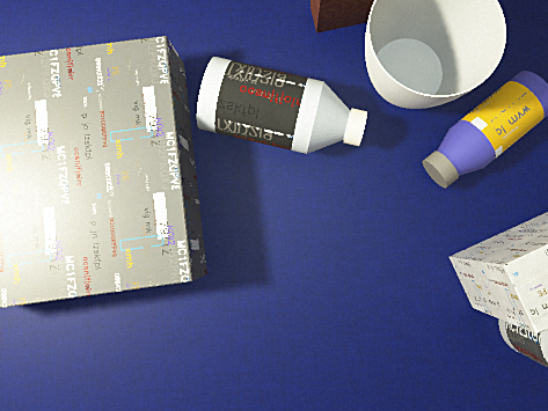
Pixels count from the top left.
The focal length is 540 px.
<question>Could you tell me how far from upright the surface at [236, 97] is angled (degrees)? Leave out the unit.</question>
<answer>80</answer>
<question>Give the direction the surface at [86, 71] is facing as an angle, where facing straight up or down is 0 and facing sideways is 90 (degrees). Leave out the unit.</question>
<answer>0</answer>
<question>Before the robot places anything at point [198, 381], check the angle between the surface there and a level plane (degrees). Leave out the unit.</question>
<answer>0</answer>
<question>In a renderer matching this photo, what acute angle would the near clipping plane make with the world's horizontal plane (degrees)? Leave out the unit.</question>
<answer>4</answer>
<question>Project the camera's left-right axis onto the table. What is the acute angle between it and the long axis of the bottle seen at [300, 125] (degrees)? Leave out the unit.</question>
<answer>13</answer>
